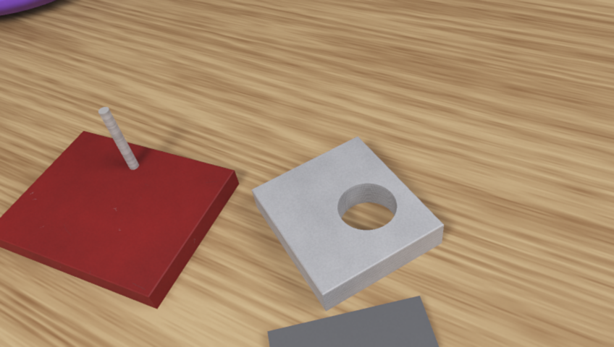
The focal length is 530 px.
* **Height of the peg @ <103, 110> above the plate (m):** 0.041 meters
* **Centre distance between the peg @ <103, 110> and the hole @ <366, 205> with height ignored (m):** 0.132 meters
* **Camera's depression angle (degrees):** 48 degrees
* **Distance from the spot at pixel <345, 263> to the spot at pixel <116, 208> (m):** 0.124 meters
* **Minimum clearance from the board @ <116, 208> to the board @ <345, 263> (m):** 0.017 meters
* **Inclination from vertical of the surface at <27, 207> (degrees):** 90 degrees
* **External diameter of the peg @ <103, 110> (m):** 0.005 meters
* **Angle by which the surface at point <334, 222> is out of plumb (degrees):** 90 degrees
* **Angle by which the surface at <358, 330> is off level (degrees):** 0 degrees
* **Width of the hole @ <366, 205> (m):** 0.028 meters
